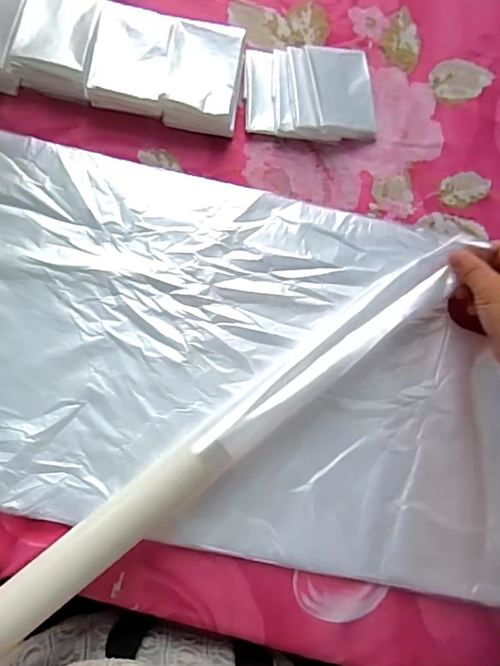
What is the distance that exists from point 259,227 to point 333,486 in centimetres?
23.2

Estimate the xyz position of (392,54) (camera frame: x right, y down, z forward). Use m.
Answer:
(0.134, -0.263, 0.510)

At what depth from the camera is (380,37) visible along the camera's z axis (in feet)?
1.684

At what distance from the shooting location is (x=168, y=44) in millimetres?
444

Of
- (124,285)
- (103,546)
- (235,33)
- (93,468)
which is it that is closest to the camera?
(103,546)

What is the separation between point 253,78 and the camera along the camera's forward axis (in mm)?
475

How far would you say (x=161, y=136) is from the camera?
0.453m

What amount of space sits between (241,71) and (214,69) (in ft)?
0.119

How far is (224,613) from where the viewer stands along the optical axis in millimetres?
363

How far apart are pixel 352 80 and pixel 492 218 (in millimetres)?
182

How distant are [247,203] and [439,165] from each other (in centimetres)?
18.9

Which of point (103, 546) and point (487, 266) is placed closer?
point (103, 546)

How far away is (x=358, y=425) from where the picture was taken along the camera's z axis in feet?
1.345

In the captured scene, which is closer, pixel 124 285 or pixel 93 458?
pixel 93 458

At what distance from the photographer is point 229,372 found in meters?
0.406

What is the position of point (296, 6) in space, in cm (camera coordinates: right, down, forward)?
(4.1, -30.9, 50.6)

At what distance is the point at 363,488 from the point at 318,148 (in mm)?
312

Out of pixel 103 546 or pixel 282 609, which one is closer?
pixel 103 546

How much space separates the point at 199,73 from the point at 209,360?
0.826 feet

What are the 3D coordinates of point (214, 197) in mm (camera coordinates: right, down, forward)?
(-33, -117, 440)

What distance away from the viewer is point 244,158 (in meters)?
0.460

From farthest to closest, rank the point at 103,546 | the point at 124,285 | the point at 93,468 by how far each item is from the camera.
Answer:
the point at 124,285, the point at 93,468, the point at 103,546

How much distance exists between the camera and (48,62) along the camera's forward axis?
42.6 cm
